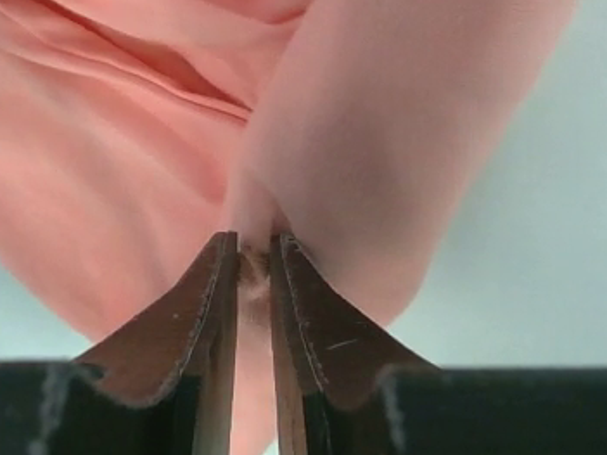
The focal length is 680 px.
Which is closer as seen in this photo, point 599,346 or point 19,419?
point 19,419

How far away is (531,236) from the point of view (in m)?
0.175

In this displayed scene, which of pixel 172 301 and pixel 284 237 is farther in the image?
pixel 284 237

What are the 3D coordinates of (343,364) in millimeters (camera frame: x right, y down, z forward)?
(5, 16, 82)

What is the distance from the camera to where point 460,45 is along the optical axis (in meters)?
0.127

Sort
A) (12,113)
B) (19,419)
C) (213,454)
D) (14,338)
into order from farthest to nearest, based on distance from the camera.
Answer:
(14,338)
(12,113)
(213,454)
(19,419)

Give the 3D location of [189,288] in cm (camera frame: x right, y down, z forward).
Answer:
(-1.9, 1.0, 11.0)

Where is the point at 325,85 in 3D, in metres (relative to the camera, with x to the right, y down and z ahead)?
(0.004, -0.029, 0.137)

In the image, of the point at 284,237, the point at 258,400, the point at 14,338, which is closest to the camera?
the point at 284,237

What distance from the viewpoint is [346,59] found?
134 mm

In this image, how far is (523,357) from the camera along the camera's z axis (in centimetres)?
19.4

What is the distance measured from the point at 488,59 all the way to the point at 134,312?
152mm

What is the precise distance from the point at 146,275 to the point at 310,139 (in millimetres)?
102

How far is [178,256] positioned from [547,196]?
0.109 m

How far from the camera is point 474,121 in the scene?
0.134 meters

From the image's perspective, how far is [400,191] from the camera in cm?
14.2

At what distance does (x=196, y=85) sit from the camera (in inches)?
6.88

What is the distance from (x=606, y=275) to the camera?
0.174 meters

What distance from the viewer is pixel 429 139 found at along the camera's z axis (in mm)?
136

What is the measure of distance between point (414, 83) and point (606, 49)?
48 mm

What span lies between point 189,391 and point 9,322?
0.218 m

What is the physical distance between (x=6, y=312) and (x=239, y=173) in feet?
0.500

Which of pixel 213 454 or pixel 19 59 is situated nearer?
pixel 213 454
